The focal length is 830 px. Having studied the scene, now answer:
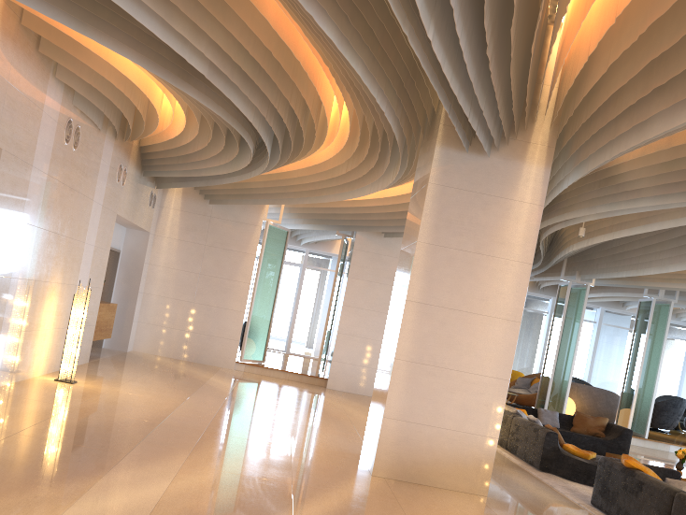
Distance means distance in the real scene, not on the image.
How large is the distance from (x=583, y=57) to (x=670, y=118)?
85cm

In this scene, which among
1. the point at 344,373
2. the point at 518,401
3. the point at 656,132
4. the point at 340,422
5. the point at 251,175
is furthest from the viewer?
the point at 518,401

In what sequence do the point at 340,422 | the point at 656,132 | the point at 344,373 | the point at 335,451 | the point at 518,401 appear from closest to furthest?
the point at 656,132
the point at 335,451
the point at 340,422
the point at 344,373
the point at 518,401

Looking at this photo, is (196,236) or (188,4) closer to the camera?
(188,4)

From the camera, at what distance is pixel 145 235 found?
1772 centimetres

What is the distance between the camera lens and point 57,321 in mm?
11665

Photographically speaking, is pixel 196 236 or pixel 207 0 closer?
pixel 207 0

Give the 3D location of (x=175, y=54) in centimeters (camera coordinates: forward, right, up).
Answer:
(812, -162, 194)

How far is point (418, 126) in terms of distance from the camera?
31.0ft

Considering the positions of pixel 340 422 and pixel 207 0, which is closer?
pixel 207 0

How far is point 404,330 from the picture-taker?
866 cm

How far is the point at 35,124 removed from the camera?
30.8ft

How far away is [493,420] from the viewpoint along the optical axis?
8668mm

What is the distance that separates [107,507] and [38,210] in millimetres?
5509

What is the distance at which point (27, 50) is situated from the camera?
345 inches

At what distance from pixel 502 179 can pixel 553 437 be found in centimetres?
426

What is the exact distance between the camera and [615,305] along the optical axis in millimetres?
25980

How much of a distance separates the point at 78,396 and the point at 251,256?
865 cm

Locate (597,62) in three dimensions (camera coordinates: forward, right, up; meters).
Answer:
(7.02, 2.10, 1.60)

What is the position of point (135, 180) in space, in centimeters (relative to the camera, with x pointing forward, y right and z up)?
(1527, -381, 140)

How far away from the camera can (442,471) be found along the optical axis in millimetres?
8594

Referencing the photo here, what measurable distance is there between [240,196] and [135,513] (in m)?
12.1

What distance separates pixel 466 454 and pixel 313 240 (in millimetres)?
14269
